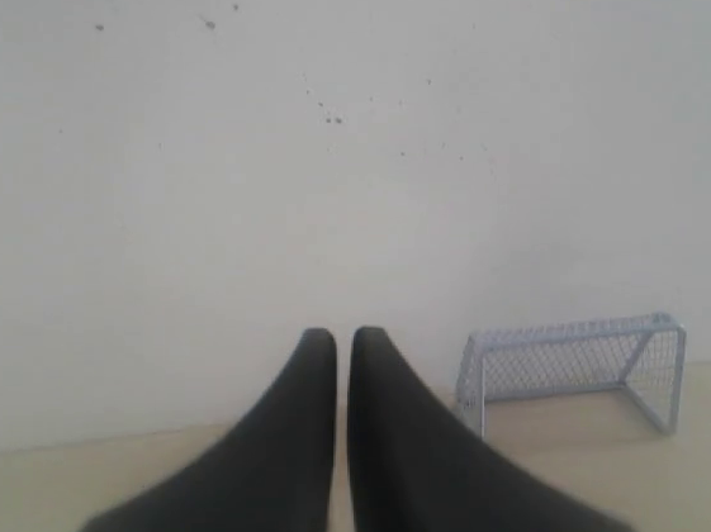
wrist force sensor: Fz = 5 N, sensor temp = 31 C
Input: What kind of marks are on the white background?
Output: scattered dark specks
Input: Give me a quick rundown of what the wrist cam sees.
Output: The dark gripper reaches in from the bottom of the frame over a beige surface. A pale goal-like frame stands on the right. Most of the background is a plain whitish vertical surface.
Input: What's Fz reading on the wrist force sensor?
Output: Fz is reading 5 N.
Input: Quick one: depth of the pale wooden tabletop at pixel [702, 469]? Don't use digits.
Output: Five hundred eighty-nine millimetres
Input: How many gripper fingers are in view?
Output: There are two gripper fingers in view.
